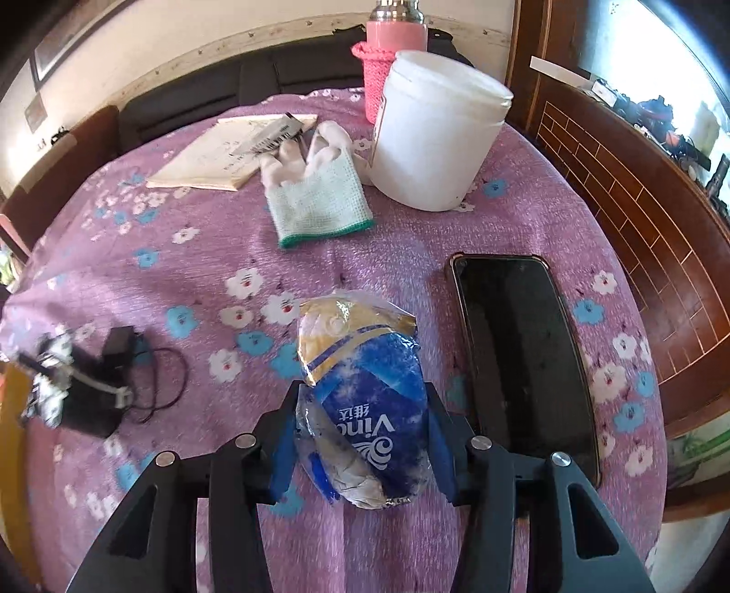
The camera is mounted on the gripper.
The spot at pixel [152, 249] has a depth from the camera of 19.9 cm.
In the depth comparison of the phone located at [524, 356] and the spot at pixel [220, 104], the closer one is the phone located at [524, 356].
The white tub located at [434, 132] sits 13.9 cm from the camera.
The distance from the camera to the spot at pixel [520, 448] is 10.8 cm.
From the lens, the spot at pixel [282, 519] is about 10.2 cm away.
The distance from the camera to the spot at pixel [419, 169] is 16.4 cm.
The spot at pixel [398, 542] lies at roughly 9.5 cm from the camera.
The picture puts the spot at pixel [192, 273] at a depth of 17.9 cm.
